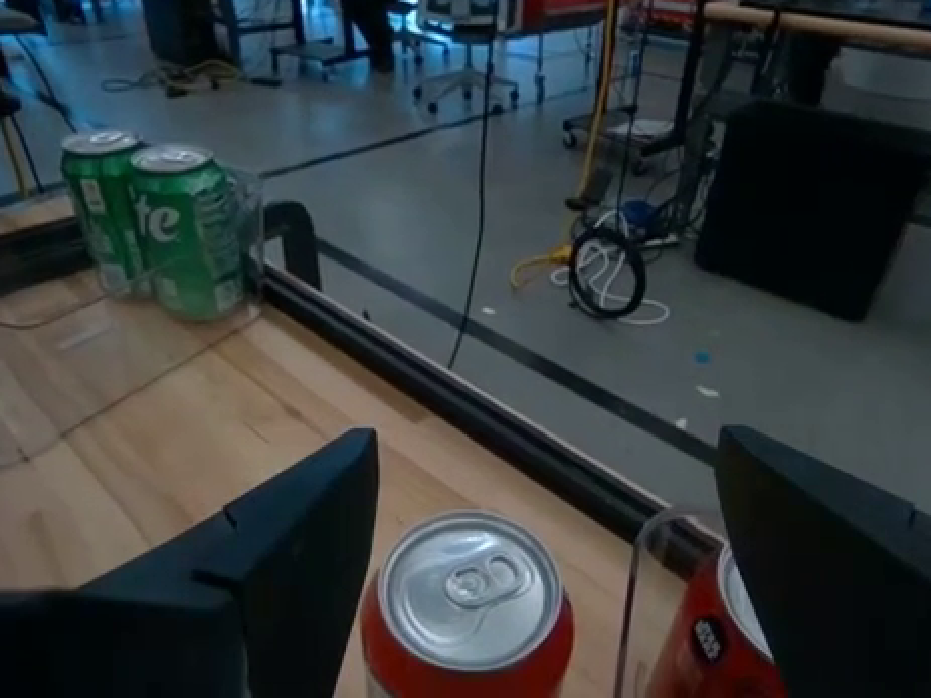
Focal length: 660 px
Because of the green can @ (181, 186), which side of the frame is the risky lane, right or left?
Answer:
left
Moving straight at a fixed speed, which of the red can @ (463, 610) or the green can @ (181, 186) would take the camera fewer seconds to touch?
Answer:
the red can
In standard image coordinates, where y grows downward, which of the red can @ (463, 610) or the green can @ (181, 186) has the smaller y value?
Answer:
the green can
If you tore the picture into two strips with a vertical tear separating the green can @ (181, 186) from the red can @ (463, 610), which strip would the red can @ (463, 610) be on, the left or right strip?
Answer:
right
